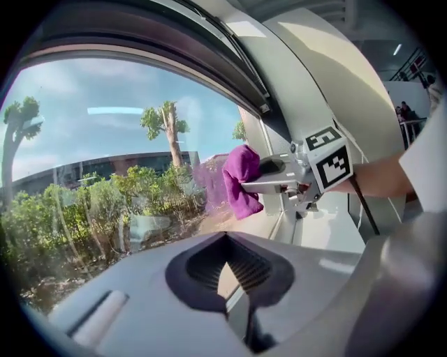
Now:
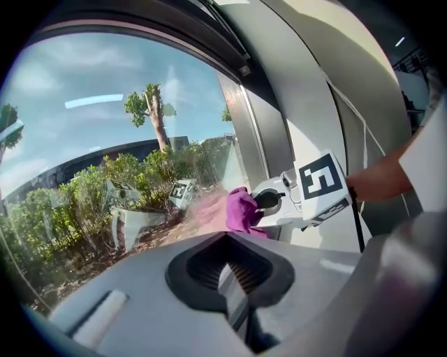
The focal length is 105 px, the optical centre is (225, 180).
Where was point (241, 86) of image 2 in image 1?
[260, 121]
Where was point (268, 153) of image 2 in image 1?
hidden
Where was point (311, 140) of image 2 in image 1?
hidden
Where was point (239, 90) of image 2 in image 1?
[258, 123]
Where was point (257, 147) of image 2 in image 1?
hidden
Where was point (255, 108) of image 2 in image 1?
[272, 140]
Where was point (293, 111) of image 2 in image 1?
hidden
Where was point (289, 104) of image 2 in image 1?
[300, 138]
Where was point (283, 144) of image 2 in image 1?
hidden
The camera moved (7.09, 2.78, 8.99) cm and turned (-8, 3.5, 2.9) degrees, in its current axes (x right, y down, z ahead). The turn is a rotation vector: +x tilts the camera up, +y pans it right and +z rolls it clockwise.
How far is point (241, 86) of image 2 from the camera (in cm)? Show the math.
Same point in image 1: (260, 121)
Lens distortion: too large to triangulate
Estimated depth ≈ 39.9 cm
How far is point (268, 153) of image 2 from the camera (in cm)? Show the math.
Same point in image 1: hidden, so can't triangulate
Estimated depth ≈ 45.5 cm
